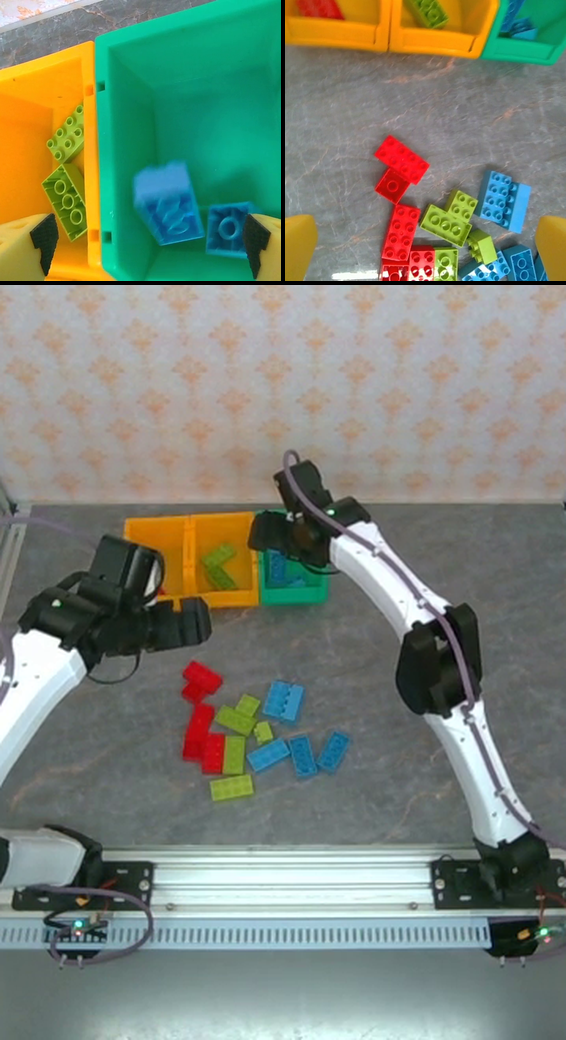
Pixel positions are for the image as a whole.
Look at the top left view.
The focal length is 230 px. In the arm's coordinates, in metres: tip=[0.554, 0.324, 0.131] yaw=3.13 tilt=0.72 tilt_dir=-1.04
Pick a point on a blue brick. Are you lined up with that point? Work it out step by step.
Blue brick: at (167, 202)
Where the gripper would land if lowered vertically: (185, 206)
Offset right in the picture ≈ -0.010 m
Offset up in the picture ≈ 0.002 m
Picture right, in the arm's axes = (cos(yaw), sin(yaw)) = (cos(3.13), sin(3.13)) = (-1.000, 0.012)
Picture up, in the arm's axes = (-sin(yaw), cos(yaw)) = (-0.012, -1.000)
Move = offset right * picture right + offset up * picture up = -0.010 * (-1.000, 0.012) + 0.002 * (-0.012, -1.000) = (0.010, -0.002) m
Goal = tip + move = (0.554, 0.324) + (0.010, -0.002) = (0.564, 0.322) m
Length of the move = sqrt(0.010^2 + (-0.002)^2) = 0.010 m
Lined up (within 0.02 m)? 0.010 < 0.02, so yes
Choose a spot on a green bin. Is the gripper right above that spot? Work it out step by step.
Green bin: at (216, 76)
Where the gripper would land if lowered vertically: (185, 206)
Offset right in the picture ≈ 0.018 m
Offset up in the picture ≈ 0.098 m
Picture right, in the arm's axes = (cos(yaw), sin(yaw)) = (cos(3.13), sin(3.13)) = (-1.000, 0.012)
Picture up, in the arm's axes = (-sin(yaw), cos(yaw)) = (-0.012, -1.000)
Move = offset right * picture right + offset up * picture up = 0.018 * (-1.000, 0.012) + 0.098 * (-0.012, -1.000) = (-0.019, -0.098) m
Goal = tip + move = (0.554, 0.324) + (-0.019, -0.098) = (0.535, 0.226) m
Length of the move = sqrt((-0.019)^2 + (-0.098)^2) = 0.100 m
Lined up (within 0.02 m)? 0.100 >= 0.02, so no
